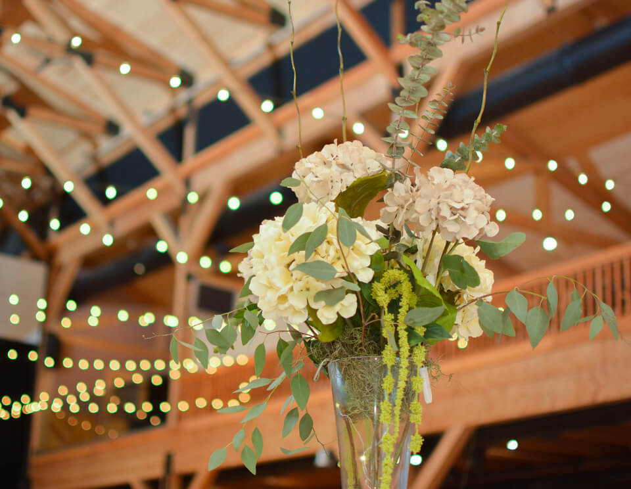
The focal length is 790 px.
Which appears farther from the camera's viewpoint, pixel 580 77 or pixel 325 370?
pixel 580 77

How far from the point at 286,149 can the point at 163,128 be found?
2.26m

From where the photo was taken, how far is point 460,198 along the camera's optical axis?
1241 millimetres

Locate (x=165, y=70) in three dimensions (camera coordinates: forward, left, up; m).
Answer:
(8.93, 1.69, 1.96)

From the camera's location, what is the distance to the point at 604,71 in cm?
564

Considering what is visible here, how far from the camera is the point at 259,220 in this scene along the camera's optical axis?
8.26 metres

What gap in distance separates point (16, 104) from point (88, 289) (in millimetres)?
2661

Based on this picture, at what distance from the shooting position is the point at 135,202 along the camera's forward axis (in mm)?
9195

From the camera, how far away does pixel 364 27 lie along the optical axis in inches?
263

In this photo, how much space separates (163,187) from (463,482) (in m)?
4.53

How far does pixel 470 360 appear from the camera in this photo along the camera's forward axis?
613 centimetres

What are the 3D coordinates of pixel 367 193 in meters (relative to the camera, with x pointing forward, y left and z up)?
(1.32, -0.09, 0.09)

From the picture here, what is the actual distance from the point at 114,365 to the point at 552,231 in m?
6.25

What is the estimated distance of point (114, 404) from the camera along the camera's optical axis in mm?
11516

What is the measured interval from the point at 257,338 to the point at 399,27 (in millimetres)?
4243

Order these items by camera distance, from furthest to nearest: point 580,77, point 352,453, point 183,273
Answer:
point 183,273 > point 580,77 > point 352,453

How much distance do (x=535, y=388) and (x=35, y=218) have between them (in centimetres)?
759

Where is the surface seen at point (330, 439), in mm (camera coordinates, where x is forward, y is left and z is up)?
(6578, -123, -1619)

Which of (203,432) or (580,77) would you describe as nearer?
(580,77)

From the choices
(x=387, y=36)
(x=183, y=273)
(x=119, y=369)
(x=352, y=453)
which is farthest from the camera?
(x=119, y=369)

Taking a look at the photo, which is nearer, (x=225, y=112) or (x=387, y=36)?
(x=387, y=36)

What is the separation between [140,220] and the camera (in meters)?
9.23

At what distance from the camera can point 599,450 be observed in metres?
7.81
